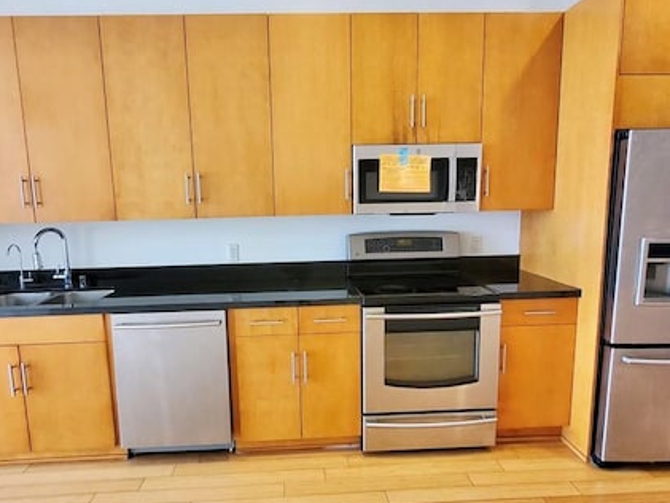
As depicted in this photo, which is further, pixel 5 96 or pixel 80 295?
pixel 80 295

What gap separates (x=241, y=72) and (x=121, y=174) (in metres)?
0.85

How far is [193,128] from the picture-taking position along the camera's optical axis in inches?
92.5

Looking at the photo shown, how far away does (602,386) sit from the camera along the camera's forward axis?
2316mm

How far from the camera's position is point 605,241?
219 centimetres

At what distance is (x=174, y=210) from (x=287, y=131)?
762 mm

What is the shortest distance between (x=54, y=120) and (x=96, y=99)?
0.24 meters

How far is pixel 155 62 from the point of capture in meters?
2.28

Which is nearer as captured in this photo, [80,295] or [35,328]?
[35,328]

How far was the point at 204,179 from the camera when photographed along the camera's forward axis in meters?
2.40

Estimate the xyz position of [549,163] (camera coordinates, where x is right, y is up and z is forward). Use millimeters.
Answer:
(1204, 500, 2564)

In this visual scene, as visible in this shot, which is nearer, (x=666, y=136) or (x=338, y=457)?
(x=666, y=136)

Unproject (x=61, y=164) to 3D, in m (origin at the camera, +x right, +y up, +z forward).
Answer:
(-1.48, 0.47, 2.30)

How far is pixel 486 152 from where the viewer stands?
252cm

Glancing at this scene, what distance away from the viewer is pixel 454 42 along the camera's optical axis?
240 cm

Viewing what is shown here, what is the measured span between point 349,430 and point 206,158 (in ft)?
5.50

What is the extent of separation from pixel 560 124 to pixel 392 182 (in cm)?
98

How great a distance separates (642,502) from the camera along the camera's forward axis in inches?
83.7

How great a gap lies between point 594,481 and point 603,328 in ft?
2.46

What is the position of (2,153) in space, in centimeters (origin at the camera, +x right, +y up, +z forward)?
(-177, 52, 226)

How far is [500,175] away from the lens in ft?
8.37
